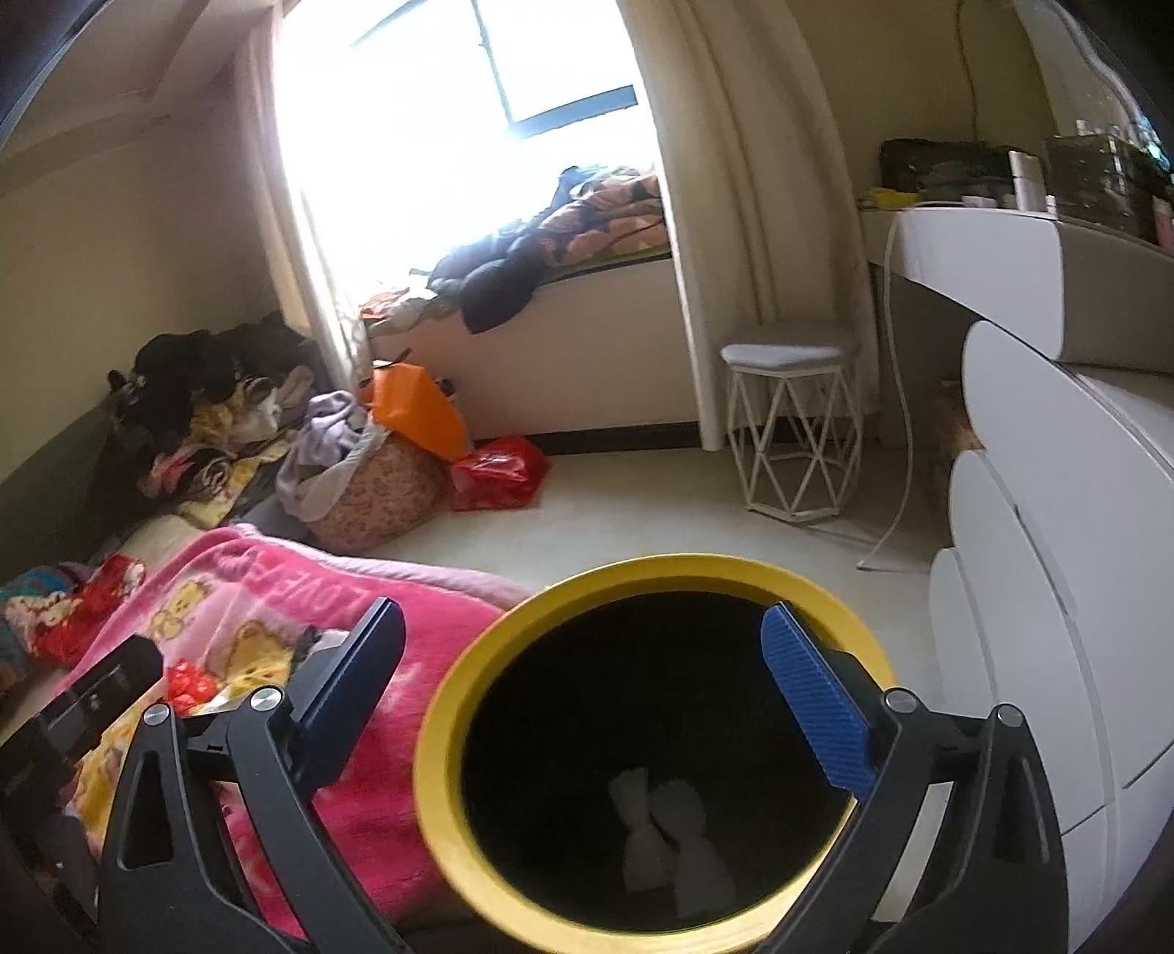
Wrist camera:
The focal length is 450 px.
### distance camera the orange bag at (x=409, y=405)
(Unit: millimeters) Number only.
1464

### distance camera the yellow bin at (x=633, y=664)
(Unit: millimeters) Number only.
321

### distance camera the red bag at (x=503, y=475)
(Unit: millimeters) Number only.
1511

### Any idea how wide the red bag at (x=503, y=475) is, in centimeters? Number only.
34.6

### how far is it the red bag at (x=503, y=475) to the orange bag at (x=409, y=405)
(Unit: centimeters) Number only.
41.3

